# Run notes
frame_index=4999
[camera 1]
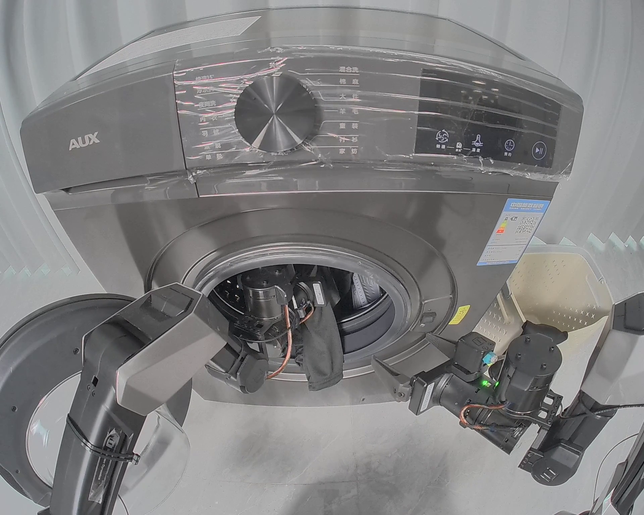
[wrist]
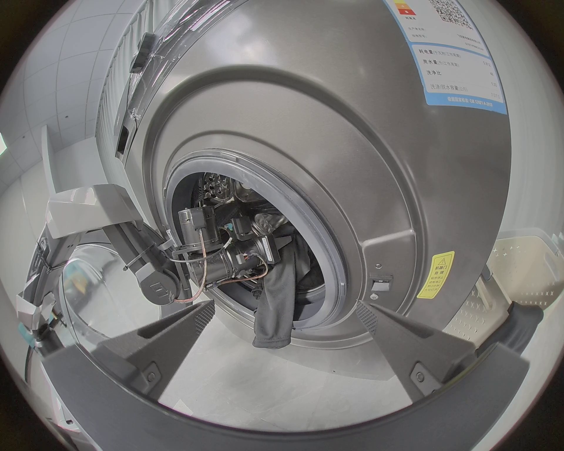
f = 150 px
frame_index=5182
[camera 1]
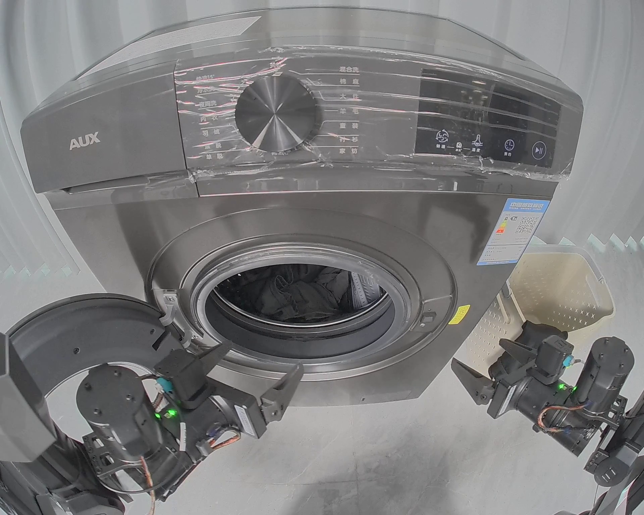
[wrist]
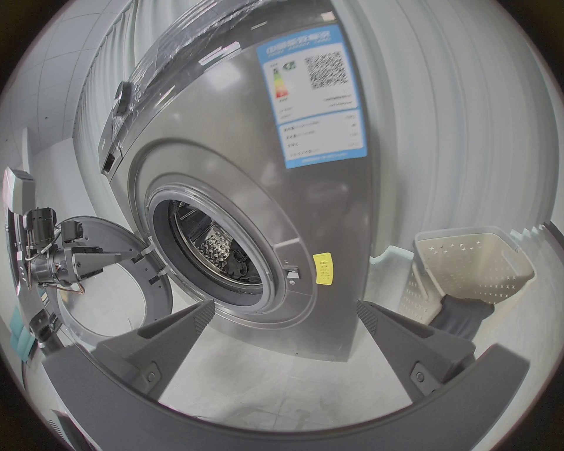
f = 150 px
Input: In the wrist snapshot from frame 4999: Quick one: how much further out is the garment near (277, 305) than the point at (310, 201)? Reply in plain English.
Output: 5.1 in more distance.
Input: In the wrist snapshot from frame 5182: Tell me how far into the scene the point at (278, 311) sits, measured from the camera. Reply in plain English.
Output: About 11.1 in from the camera.
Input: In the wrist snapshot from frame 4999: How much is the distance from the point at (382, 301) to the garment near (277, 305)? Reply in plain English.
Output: Straight line: 6.7 in.
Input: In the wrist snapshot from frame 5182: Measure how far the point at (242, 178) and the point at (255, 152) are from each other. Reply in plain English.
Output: Roughly 1.3 in in a straight line.
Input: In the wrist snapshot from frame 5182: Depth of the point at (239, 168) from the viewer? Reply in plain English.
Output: About 5.6 in.
